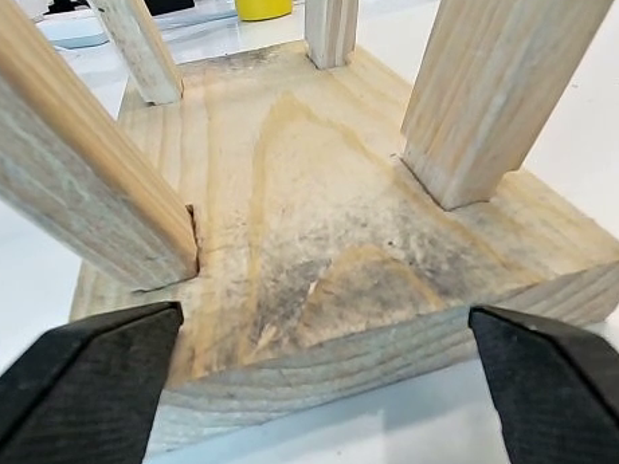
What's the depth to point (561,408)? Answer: 6.0 centimetres, roughly.
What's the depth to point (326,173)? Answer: 15.4 centimetres, roughly.
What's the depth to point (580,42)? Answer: 10.7 centimetres, roughly.
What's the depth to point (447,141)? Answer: 12.4 centimetres, roughly.
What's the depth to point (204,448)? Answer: 10.4 centimetres, roughly.
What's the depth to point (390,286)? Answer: 10.3 centimetres, roughly.
